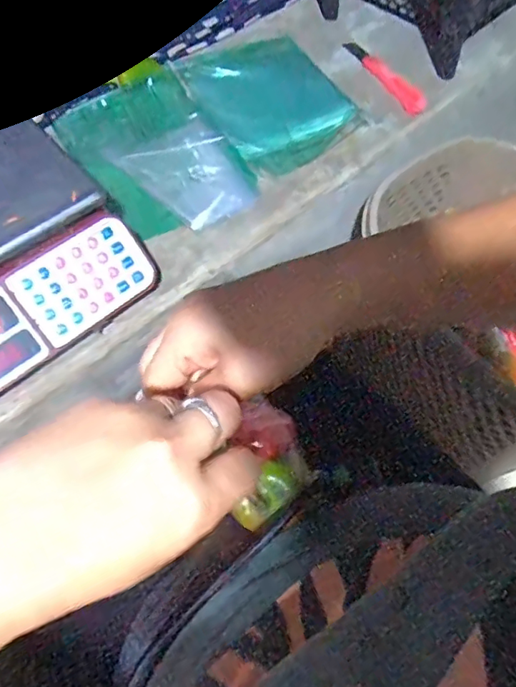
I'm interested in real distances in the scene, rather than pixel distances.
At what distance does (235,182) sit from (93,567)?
1.886ft

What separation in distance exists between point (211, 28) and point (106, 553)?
839mm

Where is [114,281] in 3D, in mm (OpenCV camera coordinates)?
(-151, -65, 552)

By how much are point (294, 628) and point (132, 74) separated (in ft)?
2.50

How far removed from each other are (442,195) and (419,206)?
3.8 cm

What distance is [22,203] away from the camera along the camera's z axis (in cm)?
70.2

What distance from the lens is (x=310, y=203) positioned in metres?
0.68

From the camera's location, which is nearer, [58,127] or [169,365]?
[169,365]

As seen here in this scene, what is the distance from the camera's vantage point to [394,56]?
2.592 ft

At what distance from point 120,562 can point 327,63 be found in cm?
80.5

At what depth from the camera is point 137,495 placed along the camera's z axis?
0.623ft

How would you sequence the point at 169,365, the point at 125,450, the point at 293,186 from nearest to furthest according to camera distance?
the point at 125,450 → the point at 169,365 → the point at 293,186

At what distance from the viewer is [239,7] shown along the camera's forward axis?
2.725ft

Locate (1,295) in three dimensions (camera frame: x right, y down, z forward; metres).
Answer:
(-0.246, -0.046, 0.505)

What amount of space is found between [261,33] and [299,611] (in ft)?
2.83

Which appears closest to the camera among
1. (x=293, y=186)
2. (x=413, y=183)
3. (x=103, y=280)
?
(x=103, y=280)

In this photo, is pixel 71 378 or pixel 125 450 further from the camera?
pixel 71 378

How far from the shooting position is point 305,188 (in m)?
0.68

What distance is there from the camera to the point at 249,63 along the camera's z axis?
0.78 meters

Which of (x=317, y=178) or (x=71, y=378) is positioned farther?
(x=317, y=178)

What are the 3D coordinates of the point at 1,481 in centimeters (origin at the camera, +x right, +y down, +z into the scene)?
(-8.8, 4.8, 18.1)

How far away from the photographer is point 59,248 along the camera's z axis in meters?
0.53

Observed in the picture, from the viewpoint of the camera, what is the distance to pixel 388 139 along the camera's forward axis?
713mm
